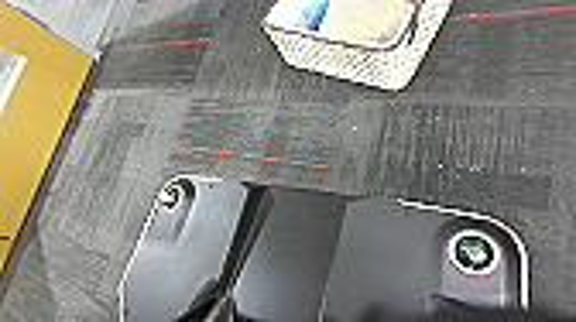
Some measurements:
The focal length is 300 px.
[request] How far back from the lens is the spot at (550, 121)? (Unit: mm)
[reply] about 611 millimeters
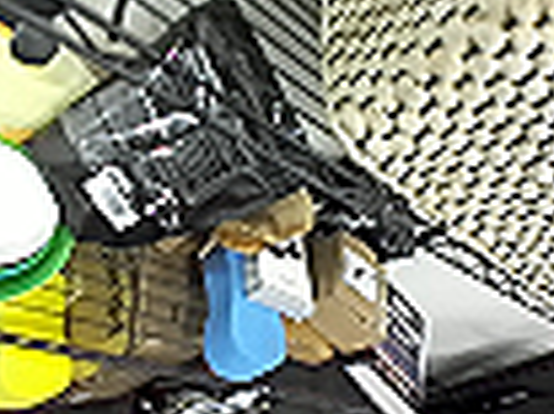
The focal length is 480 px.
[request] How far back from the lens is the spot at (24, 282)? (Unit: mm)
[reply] about 500 millimeters
